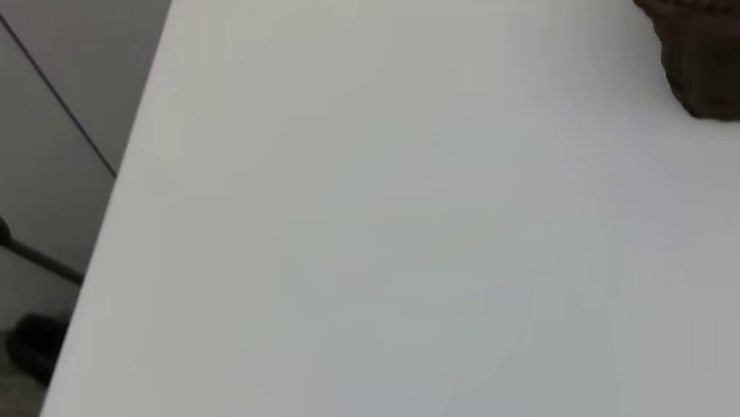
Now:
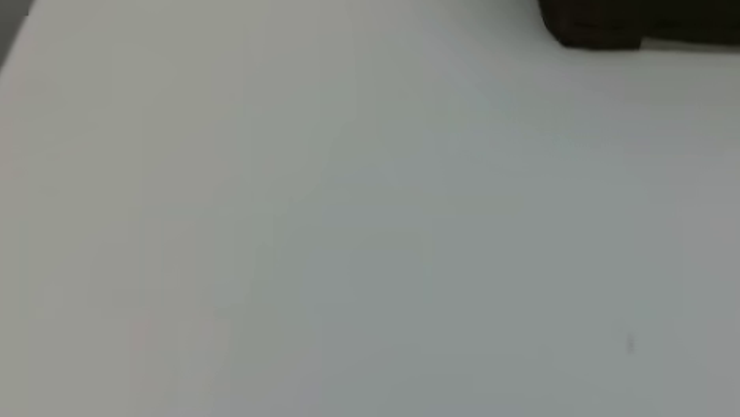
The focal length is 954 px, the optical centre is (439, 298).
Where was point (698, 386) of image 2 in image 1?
out of view
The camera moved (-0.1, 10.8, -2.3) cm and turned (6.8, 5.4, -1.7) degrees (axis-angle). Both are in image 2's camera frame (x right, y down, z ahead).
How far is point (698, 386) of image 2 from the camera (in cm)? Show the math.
Same point in image 1: out of view, so can't triangulate
Depth ≈ 36.4 cm
